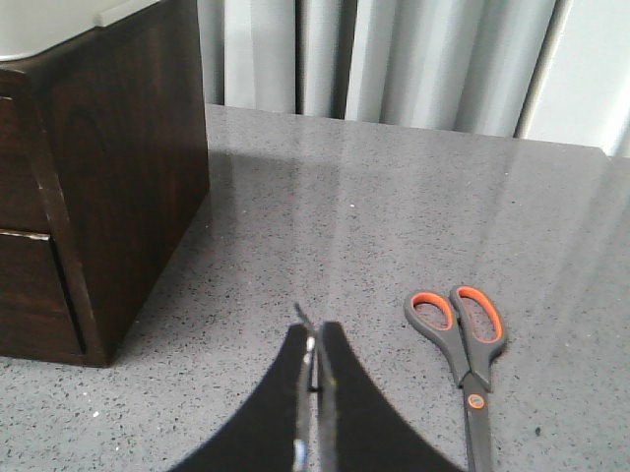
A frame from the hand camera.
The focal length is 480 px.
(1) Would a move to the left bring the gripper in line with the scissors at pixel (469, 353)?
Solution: No.
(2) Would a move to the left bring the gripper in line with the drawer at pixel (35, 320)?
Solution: Yes.
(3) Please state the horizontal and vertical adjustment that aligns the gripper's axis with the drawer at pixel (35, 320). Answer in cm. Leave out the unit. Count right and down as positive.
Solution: (-17.8, 9.4)
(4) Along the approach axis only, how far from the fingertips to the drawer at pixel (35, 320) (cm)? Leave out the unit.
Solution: 17.3
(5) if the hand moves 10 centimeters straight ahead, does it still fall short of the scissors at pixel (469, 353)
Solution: Yes.
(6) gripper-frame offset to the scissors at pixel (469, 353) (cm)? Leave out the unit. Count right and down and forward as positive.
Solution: (11.5, 14.6, 20.6)
